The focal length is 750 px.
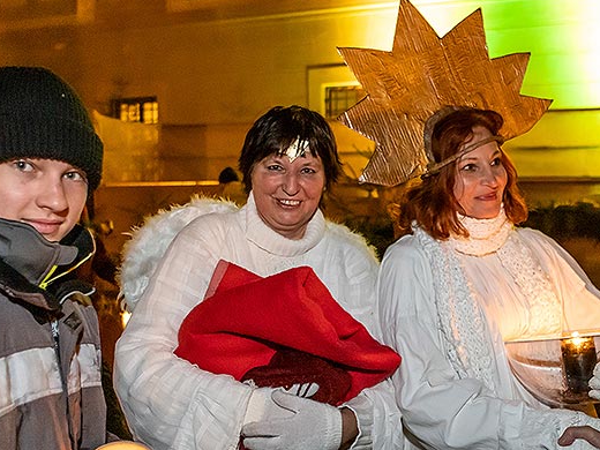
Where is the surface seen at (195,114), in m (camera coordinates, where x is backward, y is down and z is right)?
(-11.37, -1.63, -1.53)

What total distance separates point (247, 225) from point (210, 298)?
42 centimetres

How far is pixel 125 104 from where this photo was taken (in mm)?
12012

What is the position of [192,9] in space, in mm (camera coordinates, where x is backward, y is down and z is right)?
(-11322, -3158, -1569)

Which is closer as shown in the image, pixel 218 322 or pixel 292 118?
pixel 218 322

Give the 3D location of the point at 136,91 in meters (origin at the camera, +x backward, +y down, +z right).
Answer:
(-11.84, -2.04, -2.48)

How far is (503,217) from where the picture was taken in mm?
2715

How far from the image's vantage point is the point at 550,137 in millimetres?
9029

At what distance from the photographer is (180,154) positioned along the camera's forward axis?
11.4m

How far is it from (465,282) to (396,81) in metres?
0.90

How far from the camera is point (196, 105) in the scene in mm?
11376

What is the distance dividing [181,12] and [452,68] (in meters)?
9.13

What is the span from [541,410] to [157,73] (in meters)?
10.2

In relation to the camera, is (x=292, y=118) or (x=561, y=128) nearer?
(x=292, y=118)

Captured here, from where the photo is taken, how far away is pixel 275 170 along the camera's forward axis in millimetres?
2594

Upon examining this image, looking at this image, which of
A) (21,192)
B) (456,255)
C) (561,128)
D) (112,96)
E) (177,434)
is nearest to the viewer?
(21,192)

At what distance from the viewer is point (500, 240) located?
2.66 metres

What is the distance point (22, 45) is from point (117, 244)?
13.0ft

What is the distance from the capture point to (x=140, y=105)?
12.0 metres

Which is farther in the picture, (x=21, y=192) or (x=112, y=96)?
(x=112, y=96)

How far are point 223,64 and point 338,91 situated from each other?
1.84 m

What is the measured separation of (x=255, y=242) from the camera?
103 inches

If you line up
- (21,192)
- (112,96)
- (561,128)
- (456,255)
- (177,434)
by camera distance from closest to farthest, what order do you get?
(21,192), (177,434), (456,255), (561,128), (112,96)
